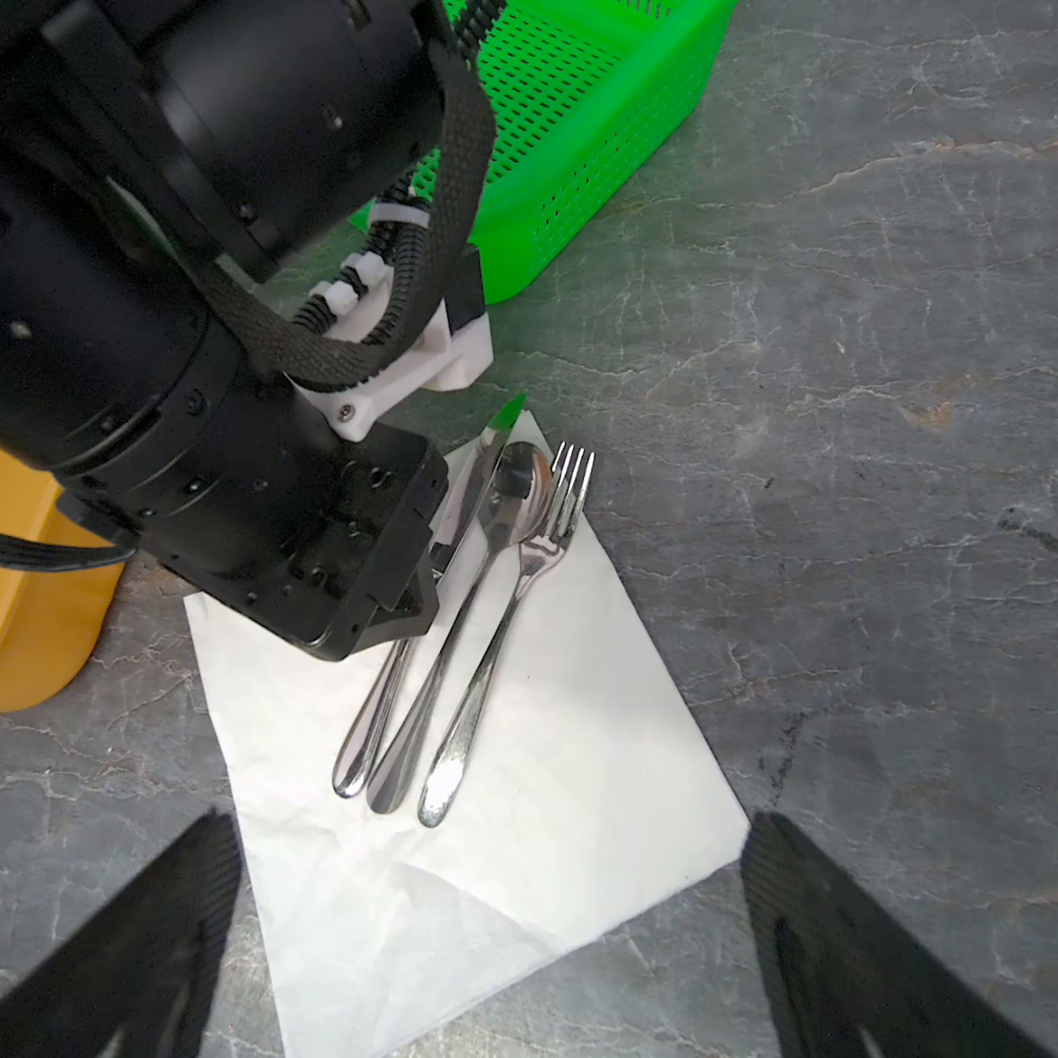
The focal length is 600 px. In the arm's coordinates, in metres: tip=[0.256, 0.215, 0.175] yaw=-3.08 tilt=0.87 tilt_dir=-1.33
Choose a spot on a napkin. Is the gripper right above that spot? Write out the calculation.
Napkin: pixel (547, 879)
Going straight down, the gripper lands at: (562, 797)
Error right in the image ≈ -0.008 m
Error up in the image ≈ -0.028 m
Image right, in the arm's axes = (cos(yaw), sin(yaw)) = (cos(-3.08), sin(-3.08)) = (-0.998, -0.062)
Image up, in the arm's axes = (-sin(yaw), cos(yaw)) = (0.062, -0.998)
Move = error right × image right + error up × image up = -0.008 × (-0.998, -0.062) + (-0.028) × (0.062, -0.998) = (0.006, 0.028) m
New position = tip + move = (0.256, 0.215) + (0.006, 0.028) = (0.262, 0.243) m
Length of the move = √(0.006² + 0.028²) = 0.029 m
Lined up (within 0.02 m)? 0.029 ≥ 0.02, so no
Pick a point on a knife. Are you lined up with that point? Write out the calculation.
Knife: pixel (367, 733)
Going straight down, the gripper lands at: (562, 797)
Error right in the image ≈ -0.085 m
Error up in the image ≈ 0.024 m
Image right, in the arm's axes = (cos(yaw), sin(yaw)) = (cos(-3.08), sin(-3.08)) = (-0.998, -0.062)
Image up, in the arm's axes = (-sin(yaw), cos(yaw)) = (0.062, -0.998)
Move = error right × image right + error up × image up = -0.085 × (-0.998, -0.062) + 0.024 × (0.062, -0.998) = (0.086, -0.019) m
New position = tip + move = (0.256, 0.215) + (0.086, -0.019) = (0.342, 0.196) m
Length of the move = √(0.086² + (-0.019)²) = 0.088 m
Lined up (within 0.02 m)? 0.088 ≥ 0.02, so no
